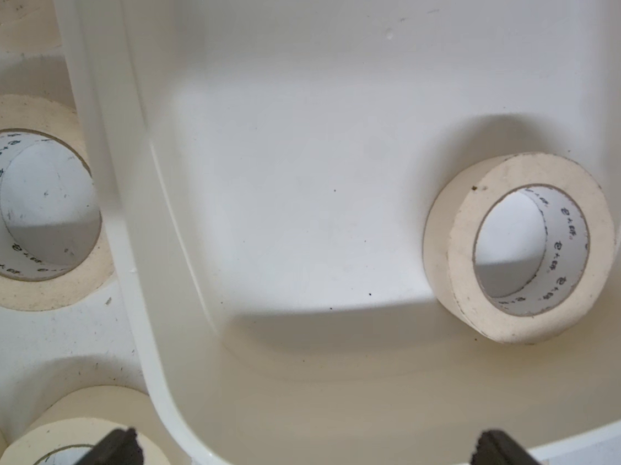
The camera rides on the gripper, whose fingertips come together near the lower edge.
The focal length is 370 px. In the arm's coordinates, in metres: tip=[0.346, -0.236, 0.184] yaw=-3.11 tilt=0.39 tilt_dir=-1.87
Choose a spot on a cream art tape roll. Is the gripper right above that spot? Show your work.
Cream art tape roll: pixel (525, 316)
Where the gripper would land: (276, 293)
Error right in the picture ≈ 0.159 m
Error up in the picture ≈ -0.010 m
Picture right, in the arm's axes = (cos(yaw), sin(yaw)) = (cos(-3.11), sin(-3.11)) = (-1.000, -0.032)
Picture up, in the arm's axes = (-sin(yaw), cos(yaw)) = (0.032, -1.000)
Move = error right × picture right + error up × picture up = 0.159 × (-1.000, -0.032) + (-0.010) × (0.032, -1.000) = (-0.159, 0.005) m
Target = tip + move = (0.346, -0.236) + (-0.159, 0.005) = (0.187, -0.231) m
Length of the move = √((-0.159)² + 0.005²) = 0.159 m
Lined up (within 0.02 m)? 0.159 ≥ 0.02, so no
